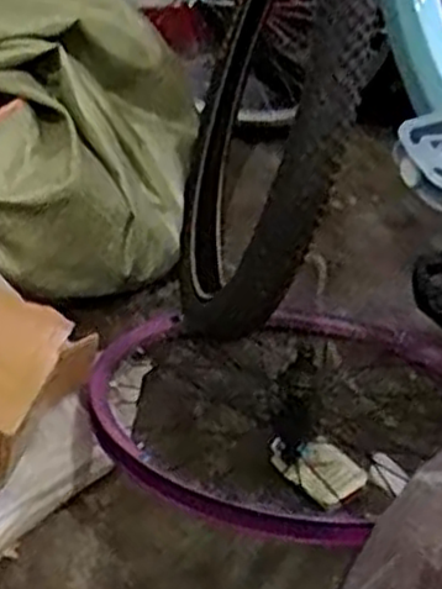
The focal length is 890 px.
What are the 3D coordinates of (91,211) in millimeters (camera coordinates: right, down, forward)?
(-135, -86, 934)

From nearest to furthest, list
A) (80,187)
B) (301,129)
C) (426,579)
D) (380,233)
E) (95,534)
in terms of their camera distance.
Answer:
(426,579) < (301,129) < (95,534) < (80,187) < (380,233)

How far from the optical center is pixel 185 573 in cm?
79.6

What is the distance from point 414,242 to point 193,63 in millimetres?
521

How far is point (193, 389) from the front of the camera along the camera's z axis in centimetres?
96.2

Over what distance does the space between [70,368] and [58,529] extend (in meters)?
0.15

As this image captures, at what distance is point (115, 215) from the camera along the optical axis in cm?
96.3

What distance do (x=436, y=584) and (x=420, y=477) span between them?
0.10 m

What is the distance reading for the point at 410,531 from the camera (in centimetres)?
55.5

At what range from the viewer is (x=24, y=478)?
0.81 meters

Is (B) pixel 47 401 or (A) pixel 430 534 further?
(B) pixel 47 401

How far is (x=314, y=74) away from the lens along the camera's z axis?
72.2 cm

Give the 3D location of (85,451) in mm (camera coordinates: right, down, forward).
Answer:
(-133, 154, 859)

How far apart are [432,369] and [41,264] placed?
44.3cm

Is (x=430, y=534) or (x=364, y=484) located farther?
(x=364, y=484)

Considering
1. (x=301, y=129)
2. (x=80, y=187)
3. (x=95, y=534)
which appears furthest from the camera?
(x=80, y=187)

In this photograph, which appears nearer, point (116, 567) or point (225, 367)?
point (116, 567)

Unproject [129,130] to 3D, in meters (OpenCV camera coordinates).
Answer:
(-0.109, -0.191, 1.054)

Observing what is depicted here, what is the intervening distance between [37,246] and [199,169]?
27.9cm

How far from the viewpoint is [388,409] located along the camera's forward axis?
0.97m

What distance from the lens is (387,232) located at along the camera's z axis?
1.24 m

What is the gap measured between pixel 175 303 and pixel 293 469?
0.27m

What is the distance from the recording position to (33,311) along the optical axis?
2.647ft
